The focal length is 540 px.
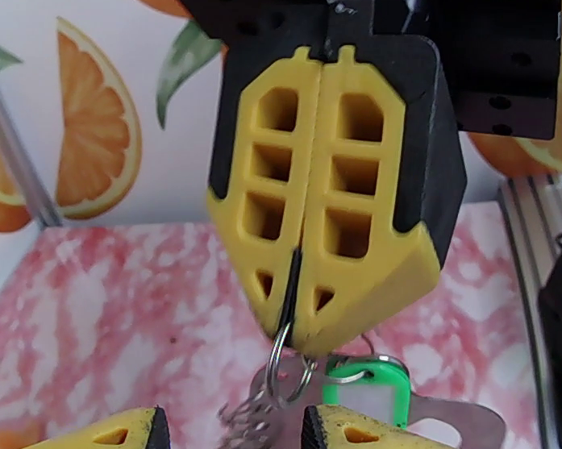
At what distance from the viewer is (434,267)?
0.12 metres

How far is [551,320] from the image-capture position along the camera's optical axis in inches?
19.78

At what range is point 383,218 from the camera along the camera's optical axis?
0.11 meters

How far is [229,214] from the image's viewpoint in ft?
0.40

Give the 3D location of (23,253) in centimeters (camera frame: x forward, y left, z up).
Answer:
(82.7, 42.0, -5.7)

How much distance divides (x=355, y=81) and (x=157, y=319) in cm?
57.6

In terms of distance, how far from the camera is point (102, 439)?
7.7 centimetres

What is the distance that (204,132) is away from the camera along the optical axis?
73.9cm

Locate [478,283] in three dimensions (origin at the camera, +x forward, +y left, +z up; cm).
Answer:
(58.4, -22.3, -7.0)

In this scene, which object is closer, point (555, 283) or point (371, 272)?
point (371, 272)

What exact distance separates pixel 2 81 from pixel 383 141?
0.79 metres

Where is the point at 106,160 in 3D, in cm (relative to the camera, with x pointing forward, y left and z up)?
(79.6, 26.4, 9.5)

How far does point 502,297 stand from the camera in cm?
55.8

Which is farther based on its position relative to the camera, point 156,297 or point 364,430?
point 156,297

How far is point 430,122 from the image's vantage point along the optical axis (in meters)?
0.10

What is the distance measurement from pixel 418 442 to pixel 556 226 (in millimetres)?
633

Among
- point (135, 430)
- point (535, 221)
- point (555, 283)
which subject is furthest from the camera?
point (535, 221)

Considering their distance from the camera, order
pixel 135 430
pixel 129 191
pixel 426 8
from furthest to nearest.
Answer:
1. pixel 129 191
2. pixel 426 8
3. pixel 135 430

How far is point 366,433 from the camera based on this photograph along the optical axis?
8.3 cm

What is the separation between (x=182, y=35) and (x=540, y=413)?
595 millimetres

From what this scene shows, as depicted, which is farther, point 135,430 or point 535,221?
point 535,221

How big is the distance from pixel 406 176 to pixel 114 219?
0.82 metres

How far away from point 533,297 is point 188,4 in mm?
529
